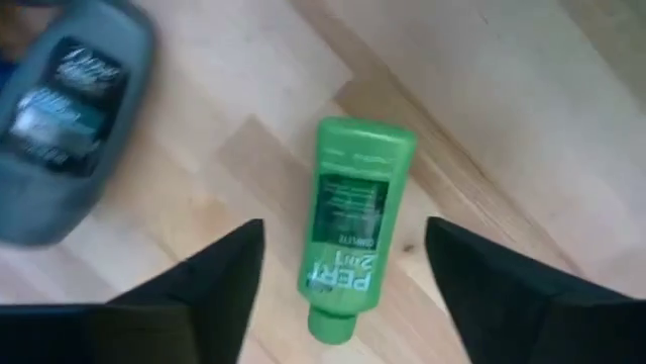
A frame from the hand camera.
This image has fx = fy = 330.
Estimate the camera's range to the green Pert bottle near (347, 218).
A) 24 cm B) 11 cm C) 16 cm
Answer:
B
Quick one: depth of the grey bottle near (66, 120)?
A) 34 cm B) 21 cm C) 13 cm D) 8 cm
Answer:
C
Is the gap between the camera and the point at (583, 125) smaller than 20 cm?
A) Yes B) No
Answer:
A
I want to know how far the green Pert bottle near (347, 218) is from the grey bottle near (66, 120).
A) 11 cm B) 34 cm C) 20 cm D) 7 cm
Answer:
A
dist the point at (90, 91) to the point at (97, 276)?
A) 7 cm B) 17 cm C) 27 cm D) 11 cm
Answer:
D
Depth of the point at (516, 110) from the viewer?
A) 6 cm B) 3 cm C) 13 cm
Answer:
C
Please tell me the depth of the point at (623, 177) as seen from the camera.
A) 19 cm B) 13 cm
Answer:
B
